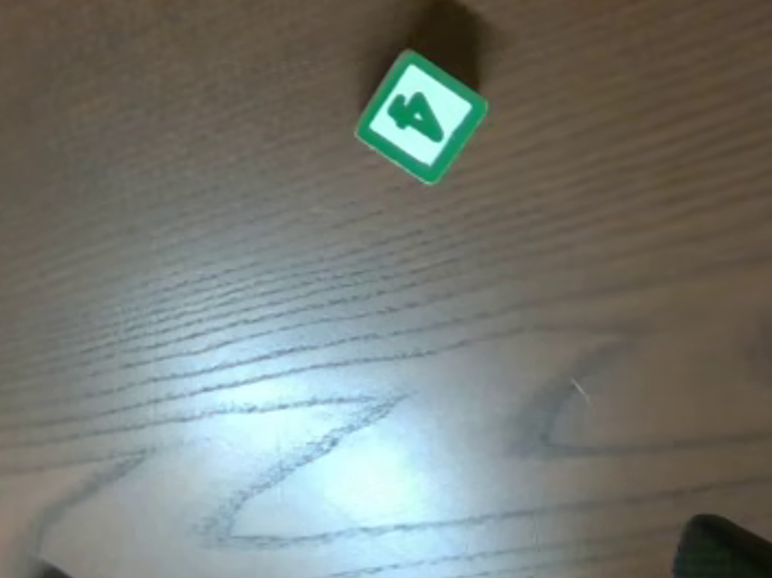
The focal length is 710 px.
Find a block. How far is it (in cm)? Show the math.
Location: (423, 114)
Endpoints: (391, 161), (448, 75)
Apparent size = sqrt((448 - 391)^2 + (161 - 75)^2) = 103 px
True size: about 2.9 cm
Distance = focal length * true size / apparent size = 710 * 2.9 / 103 = 20.0 cm
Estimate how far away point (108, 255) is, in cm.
26.8
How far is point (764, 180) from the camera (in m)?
0.234
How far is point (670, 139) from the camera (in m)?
0.232
